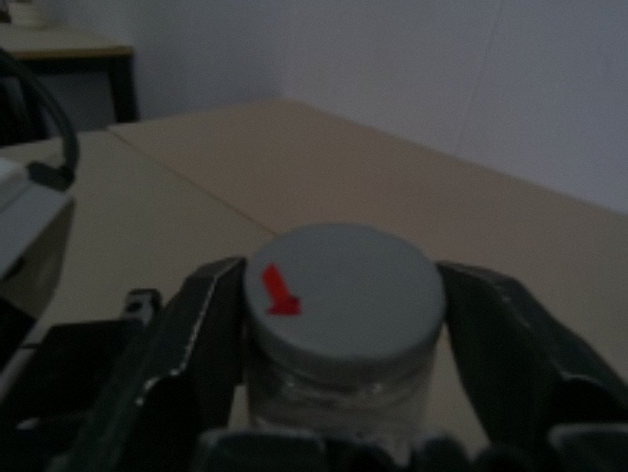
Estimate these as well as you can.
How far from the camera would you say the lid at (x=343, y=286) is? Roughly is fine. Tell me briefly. Looks like 8 cm.
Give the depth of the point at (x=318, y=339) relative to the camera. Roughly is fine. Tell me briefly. Estimated at 7 cm.
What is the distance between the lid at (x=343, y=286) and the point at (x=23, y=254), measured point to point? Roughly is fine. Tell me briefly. 8 cm
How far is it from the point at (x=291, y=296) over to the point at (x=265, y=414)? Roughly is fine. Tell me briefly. Estimated: 3 cm.
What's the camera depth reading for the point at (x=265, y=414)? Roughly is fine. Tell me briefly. 9 cm from the camera.
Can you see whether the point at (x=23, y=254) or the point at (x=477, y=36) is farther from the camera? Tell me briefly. The more distant is the point at (x=477, y=36).
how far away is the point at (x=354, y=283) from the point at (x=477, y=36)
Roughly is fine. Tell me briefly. Best guess: 61 cm.
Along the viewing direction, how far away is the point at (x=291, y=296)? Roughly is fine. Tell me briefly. It's about 8 cm away.
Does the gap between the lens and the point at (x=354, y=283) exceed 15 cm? Nope
